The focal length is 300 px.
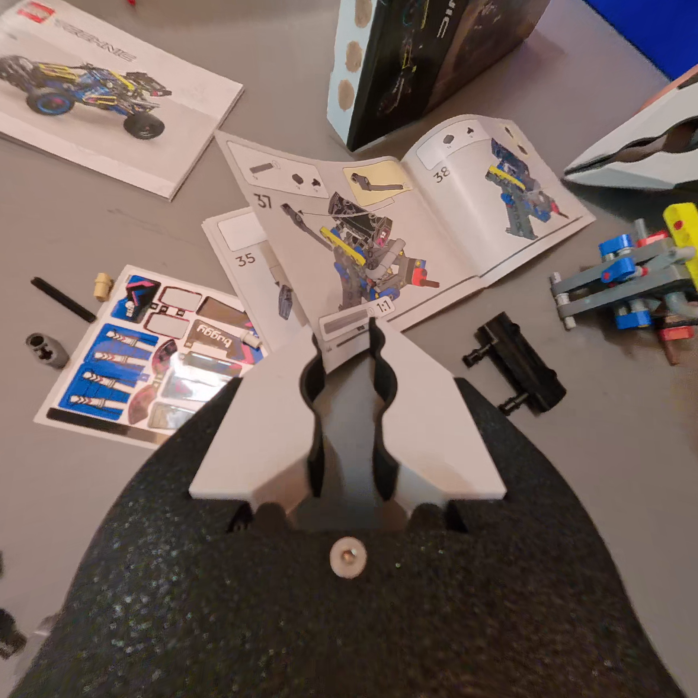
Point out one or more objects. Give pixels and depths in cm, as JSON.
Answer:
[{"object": "grey connector", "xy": [45, 350], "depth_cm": 12.7}, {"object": "sticker sheet", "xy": [148, 353], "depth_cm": 14.0}, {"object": "box", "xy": [431, 55], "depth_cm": 17.7}, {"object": "small build", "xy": [643, 280], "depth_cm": 15.9}, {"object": "closed manual", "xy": [102, 91], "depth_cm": 17.7}, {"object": "open booklet", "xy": [476, 211], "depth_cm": 18.4}]

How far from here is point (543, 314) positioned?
0.19 meters

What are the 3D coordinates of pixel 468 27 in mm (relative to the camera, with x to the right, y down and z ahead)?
(73, -196, 184)

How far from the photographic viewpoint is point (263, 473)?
0.220 ft

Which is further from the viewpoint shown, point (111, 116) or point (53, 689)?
point (111, 116)

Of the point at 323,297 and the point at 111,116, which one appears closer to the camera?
the point at 323,297

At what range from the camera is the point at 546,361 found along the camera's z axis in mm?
180

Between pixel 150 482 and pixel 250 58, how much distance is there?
27.7cm

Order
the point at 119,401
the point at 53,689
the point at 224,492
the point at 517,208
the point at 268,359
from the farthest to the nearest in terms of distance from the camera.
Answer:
the point at 517,208, the point at 119,401, the point at 268,359, the point at 224,492, the point at 53,689

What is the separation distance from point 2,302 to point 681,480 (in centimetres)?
36.1

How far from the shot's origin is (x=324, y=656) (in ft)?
0.13

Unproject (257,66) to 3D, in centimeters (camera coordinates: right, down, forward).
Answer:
(-6.4, -19.8, 21.2)

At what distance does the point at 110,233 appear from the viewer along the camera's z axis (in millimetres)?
154

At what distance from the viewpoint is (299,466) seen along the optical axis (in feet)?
0.23

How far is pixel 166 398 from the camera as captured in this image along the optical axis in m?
0.14

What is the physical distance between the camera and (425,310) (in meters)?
0.17

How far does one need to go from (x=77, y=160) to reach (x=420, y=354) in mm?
205

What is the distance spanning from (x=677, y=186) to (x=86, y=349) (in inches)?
14.45
